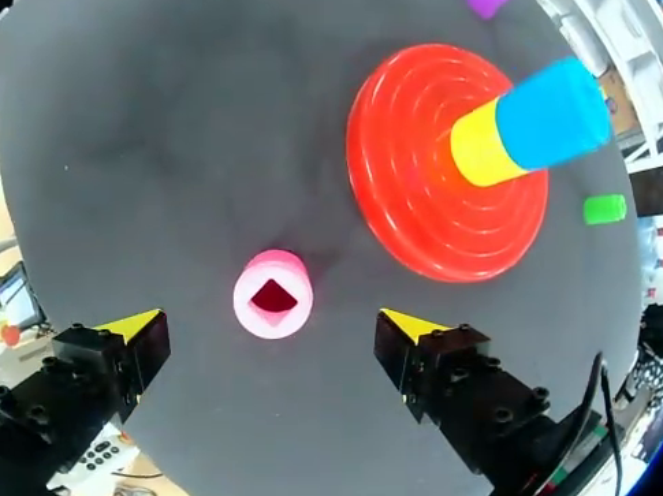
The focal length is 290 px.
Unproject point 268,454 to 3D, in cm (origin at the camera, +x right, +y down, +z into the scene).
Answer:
(-4.0, 16.6, 18.3)

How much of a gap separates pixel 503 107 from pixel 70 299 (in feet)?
1.007

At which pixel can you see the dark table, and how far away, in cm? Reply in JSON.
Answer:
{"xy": [177, 100], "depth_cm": 15.6}

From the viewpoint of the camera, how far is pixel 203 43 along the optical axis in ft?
0.510

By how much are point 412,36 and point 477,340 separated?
22.0 cm

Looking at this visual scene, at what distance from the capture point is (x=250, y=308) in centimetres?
12.0

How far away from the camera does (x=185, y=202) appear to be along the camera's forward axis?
0.162 metres

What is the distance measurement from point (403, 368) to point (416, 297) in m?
0.107

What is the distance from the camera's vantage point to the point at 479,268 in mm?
170

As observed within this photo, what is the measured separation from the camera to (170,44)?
151 millimetres

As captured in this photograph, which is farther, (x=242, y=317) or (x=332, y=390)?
(x=332, y=390)

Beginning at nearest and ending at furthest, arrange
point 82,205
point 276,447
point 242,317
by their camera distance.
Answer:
point 242,317, point 82,205, point 276,447

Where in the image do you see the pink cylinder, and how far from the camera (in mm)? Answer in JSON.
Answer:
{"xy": [272, 294], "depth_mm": 124}

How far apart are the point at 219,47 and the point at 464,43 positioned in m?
0.206

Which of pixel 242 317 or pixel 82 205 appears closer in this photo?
pixel 242 317

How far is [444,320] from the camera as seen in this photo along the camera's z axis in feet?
0.636

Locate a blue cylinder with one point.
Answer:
(557, 112)

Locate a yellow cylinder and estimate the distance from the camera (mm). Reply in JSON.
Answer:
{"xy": [485, 144], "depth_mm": 132}

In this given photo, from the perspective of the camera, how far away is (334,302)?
18.0cm

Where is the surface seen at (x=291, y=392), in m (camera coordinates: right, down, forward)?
(-0.023, 0.101, 0.181)

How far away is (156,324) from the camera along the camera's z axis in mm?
91
